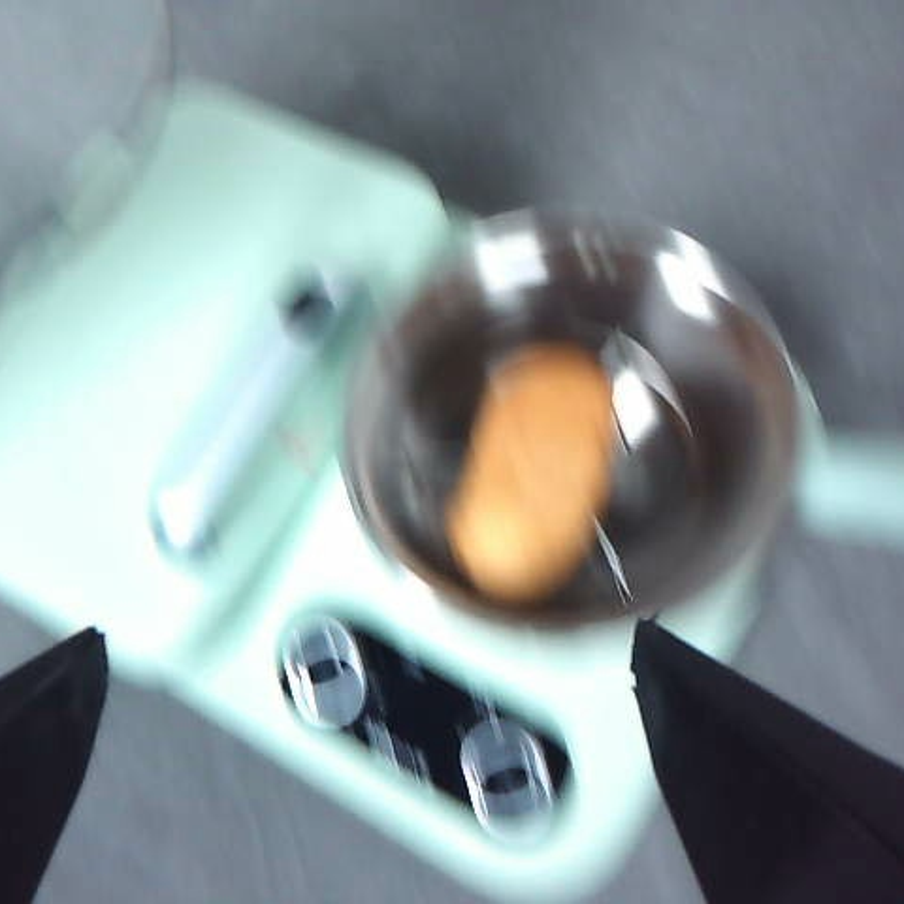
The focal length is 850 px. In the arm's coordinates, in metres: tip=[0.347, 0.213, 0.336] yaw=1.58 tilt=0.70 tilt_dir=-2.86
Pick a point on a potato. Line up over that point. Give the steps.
Potato: pixel (533, 466)
Where the gripper would land: (498, 691)
Offset right in the picture ≈ 0.021 m
Offset up in the picture ≈ 0.073 m
Picture right, in the arm's axes = (cos(yaw), sin(yaw)) = (cos(1.58), sin(1.58)) = (-0.009, 1.000)
Picture up, in the arm's axes = (-sin(yaw), cos(yaw)) = (-1.000, -0.009)
Move = offset right × picture right + offset up × picture up = 0.021 × (-0.009, 1.000) + 0.073 × (-1.000, -0.009) = (-0.073, 0.020) m
Goal = tip + move = (0.347, 0.213) + (-0.073, 0.020) = (0.274, 0.233) m
Length of the move = √((-0.073)² + 0.020²) = 0.076 m
Already lined up (within 0.02 m)? 0.076 ≥ 0.02, so no
